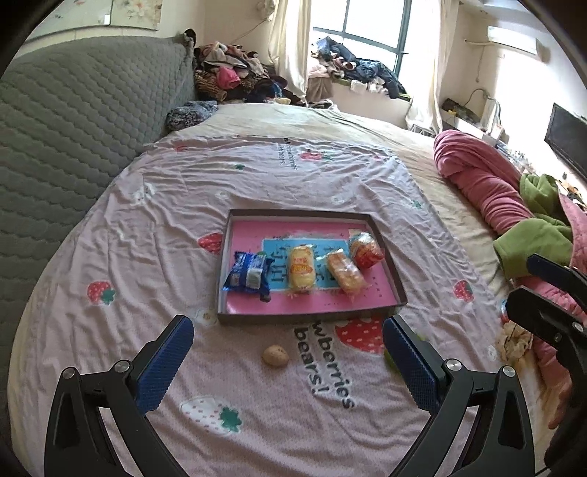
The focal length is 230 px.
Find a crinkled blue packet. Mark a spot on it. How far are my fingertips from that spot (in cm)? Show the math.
Where the fingertips would meet: pixel (289, 310), depth ≈ 13.1 cm
Crinkled blue packet: pixel (247, 277), depth ≈ 34.8 cm
Ahead = object depth − fingertip depth = 34.8 − 13.1 = 21.7 cm
Right of the fingertips ≈ -6.5 cm
Down from the fingertips ≈ 0.6 cm
Total distance = √(ahead² + right² + down²) = √(21.7² + (-6.5)² + 0.6²) = 22.7 cm
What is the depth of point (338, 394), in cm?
25.7
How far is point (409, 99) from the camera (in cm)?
218.8
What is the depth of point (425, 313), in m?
0.354
